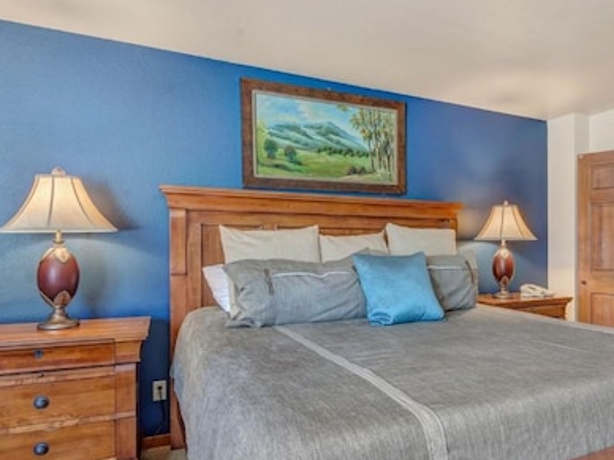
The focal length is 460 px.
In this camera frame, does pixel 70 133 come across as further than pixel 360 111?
No

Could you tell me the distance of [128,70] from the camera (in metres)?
2.92

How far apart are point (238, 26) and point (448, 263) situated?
70.7 inches

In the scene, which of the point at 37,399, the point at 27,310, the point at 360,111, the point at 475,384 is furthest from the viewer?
the point at 360,111

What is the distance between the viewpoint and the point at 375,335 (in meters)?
1.94

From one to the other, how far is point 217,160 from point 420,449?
2.45 metres

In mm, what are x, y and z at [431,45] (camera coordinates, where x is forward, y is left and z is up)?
(2696, -750, 1093)

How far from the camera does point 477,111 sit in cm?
382

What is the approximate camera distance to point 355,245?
286 centimetres

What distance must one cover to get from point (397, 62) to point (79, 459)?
2774 mm

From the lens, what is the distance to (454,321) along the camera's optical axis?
2248 millimetres

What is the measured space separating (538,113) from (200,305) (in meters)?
3.28

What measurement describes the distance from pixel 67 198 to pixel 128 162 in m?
0.53

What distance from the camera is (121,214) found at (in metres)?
2.86

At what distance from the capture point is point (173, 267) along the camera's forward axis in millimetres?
2848

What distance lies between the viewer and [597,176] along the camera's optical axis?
3.68 m

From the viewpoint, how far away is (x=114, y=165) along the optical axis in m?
2.87

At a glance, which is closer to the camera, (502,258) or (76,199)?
(76,199)

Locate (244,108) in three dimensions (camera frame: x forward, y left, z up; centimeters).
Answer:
(313, 38, 79)

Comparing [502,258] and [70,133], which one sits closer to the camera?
[70,133]

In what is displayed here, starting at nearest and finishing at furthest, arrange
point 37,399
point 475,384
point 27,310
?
point 475,384 < point 37,399 < point 27,310

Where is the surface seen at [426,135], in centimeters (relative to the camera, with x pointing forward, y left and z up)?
(363, -98, 76)

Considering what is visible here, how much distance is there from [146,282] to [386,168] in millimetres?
1841
